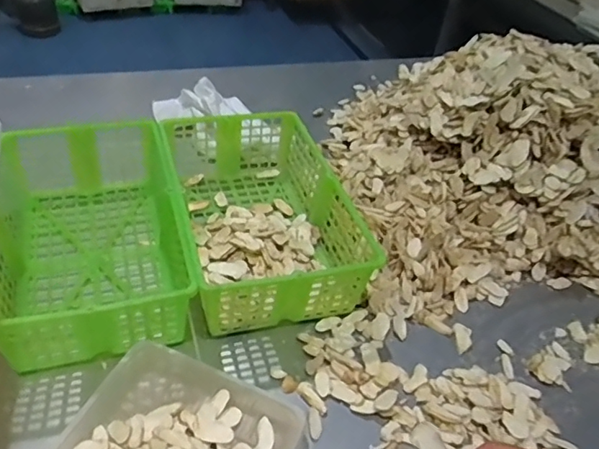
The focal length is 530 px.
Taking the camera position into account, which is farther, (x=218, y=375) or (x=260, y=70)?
(x=260, y=70)

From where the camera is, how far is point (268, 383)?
58.7 centimetres

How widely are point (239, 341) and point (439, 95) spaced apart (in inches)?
19.55

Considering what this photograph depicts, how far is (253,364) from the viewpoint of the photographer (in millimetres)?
604

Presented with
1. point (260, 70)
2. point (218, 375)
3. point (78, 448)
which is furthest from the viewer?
point (260, 70)

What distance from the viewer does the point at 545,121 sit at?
0.809 metres

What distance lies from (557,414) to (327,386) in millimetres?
256

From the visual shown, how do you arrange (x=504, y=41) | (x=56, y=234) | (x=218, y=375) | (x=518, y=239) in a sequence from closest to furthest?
(x=218, y=375) < (x=56, y=234) < (x=518, y=239) < (x=504, y=41)

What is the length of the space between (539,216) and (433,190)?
0.152m

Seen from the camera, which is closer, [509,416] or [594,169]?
[509,416]

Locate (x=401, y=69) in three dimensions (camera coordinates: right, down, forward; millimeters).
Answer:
(195, -298, 1034)

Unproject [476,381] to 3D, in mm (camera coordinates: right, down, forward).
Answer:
(201, 178, 619)

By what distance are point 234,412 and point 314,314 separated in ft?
0.519

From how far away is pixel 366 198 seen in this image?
2.686 feet

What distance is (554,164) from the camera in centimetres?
80.0

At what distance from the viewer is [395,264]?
0.718 metres

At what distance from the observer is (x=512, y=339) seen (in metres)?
0.686

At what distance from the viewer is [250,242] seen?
0.702 m

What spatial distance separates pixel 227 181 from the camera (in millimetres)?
850

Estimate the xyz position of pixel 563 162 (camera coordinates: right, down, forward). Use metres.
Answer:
(0.383, -0.090, 0.799)

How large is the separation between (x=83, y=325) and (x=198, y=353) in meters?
0.142

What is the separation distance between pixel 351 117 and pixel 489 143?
0.947 ft
